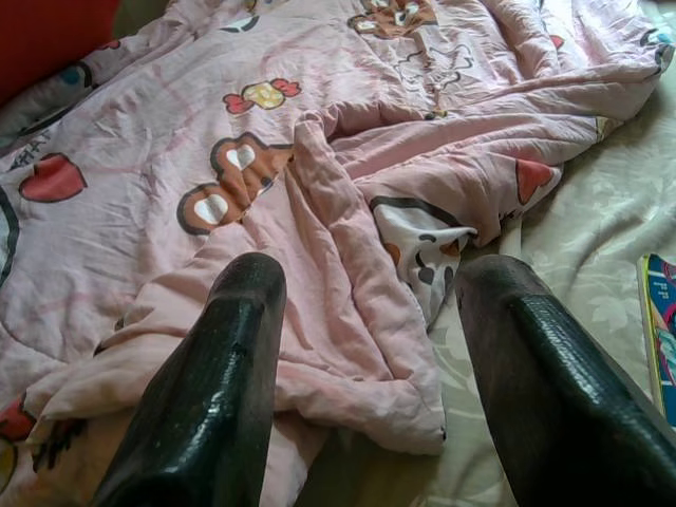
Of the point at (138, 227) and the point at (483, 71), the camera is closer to the point at (138, 227).
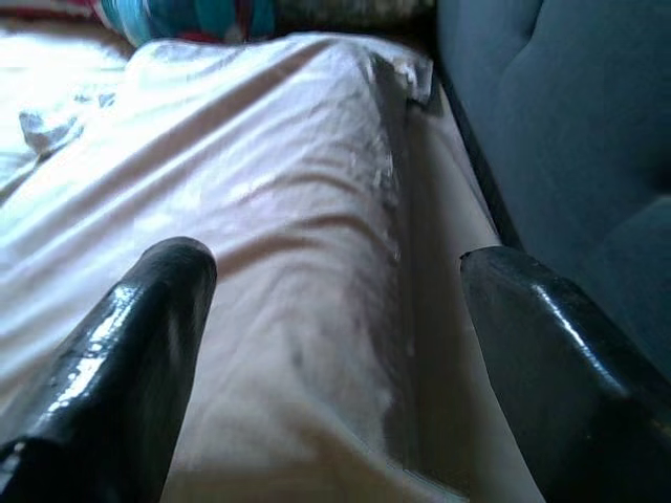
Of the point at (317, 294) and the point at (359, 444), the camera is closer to the point at (359, 444).
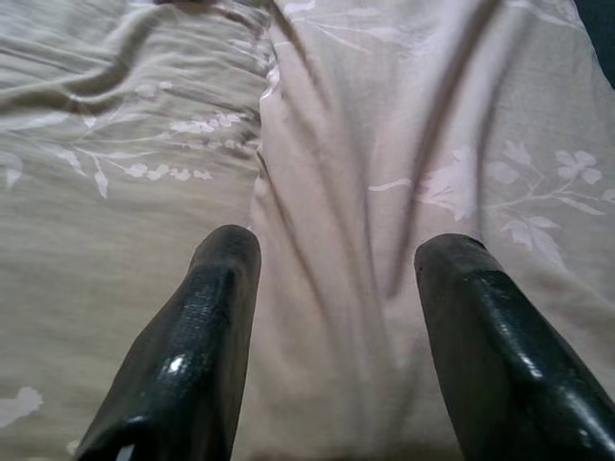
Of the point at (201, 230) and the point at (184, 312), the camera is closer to the point at (184, 312).
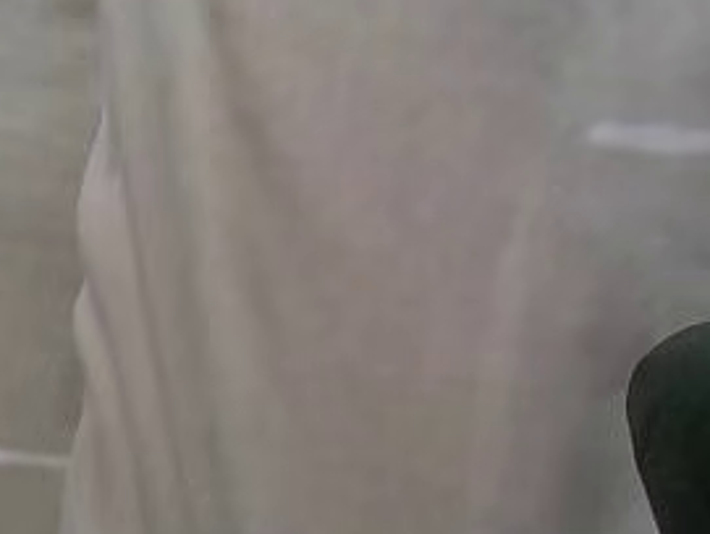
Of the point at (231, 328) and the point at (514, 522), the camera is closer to the point at (514, 522).
